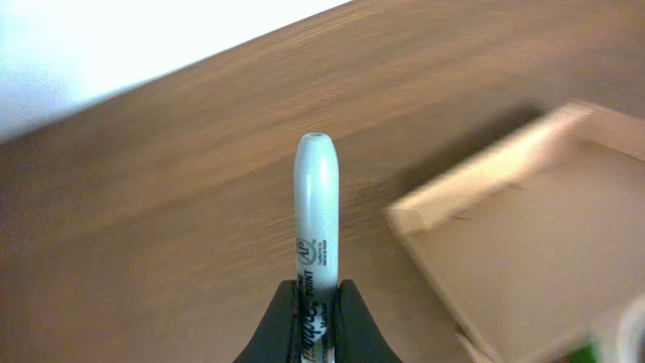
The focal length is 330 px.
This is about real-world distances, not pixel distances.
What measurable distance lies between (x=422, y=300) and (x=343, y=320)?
263 mm

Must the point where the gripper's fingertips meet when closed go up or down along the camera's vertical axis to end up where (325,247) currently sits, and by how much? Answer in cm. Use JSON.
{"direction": "up", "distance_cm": 1.7}

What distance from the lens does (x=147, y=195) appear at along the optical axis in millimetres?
356

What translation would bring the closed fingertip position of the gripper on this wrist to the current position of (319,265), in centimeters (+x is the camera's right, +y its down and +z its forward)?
(0.0, -1.3, -1.2)

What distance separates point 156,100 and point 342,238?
0.263m

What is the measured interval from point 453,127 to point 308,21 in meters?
0.198

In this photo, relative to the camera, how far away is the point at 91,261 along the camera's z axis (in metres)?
0.351

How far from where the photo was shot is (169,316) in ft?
1.082

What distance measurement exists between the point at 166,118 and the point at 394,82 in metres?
0.255

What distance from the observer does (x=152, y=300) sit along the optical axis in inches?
13.18

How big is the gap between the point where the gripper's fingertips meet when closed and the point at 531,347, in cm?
16.5

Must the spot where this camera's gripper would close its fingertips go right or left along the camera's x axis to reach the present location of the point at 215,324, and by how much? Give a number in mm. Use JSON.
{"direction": "left", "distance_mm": 107}

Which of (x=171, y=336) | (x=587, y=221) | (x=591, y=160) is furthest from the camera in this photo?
(x=171, y=336)

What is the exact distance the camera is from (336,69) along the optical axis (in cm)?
35.4

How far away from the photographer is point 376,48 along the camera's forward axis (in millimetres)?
352

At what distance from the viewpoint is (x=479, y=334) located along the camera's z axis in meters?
0.201

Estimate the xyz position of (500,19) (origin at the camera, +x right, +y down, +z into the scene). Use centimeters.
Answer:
(18.6, -17.1, 34.1)

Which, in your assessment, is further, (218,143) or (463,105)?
(218,143)

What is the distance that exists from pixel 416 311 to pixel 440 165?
140mm

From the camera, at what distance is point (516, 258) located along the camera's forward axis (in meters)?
0.230

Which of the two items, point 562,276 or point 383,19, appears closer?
point 562,276

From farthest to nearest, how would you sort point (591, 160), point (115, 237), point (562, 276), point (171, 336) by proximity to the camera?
point (115, 237), point (171, 336), point (591, 160), point (562, 276)

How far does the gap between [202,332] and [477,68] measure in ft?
1.267

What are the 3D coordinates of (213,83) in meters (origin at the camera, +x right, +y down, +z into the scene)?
(-0.125, -0.112, 0.369)

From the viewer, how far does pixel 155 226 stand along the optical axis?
34.8 centimetres

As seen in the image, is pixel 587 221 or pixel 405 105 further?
pixel 405 105

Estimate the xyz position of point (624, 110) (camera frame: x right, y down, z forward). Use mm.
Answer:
(288, -68, 310)
